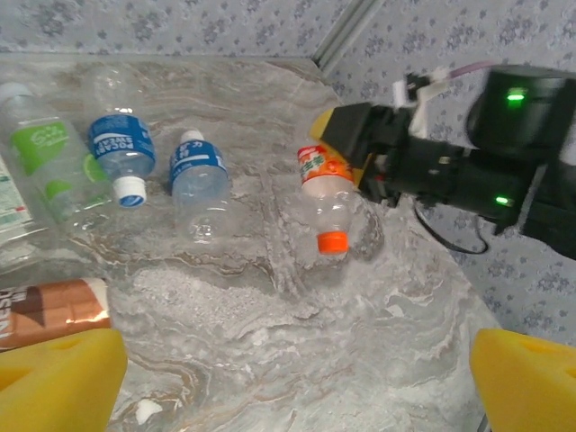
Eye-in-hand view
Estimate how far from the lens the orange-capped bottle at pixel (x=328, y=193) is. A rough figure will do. About 35 cm.
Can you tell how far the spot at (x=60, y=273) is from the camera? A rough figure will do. About 33 cm.
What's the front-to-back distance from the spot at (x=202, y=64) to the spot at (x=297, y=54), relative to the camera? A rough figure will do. About 19 cm.
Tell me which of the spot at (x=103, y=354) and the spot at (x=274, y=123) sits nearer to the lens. The spot at (x=103, y=354).
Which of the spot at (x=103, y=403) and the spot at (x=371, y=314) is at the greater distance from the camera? The spot at (x=371, y=314).
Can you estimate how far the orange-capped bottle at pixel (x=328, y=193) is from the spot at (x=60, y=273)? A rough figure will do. About 26 cm.
